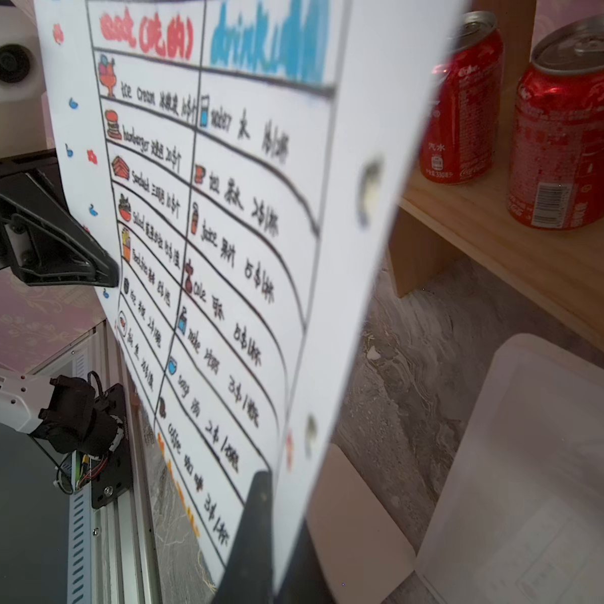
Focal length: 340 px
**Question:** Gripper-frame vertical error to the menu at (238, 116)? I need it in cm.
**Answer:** Up 8.8 cm.

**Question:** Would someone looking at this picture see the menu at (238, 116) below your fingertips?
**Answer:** No.

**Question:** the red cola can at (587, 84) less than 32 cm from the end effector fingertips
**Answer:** Yes.

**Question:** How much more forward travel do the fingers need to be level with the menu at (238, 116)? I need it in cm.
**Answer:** ~3.0 cm.

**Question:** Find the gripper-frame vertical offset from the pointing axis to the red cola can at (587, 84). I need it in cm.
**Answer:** Up 10.2 cm.

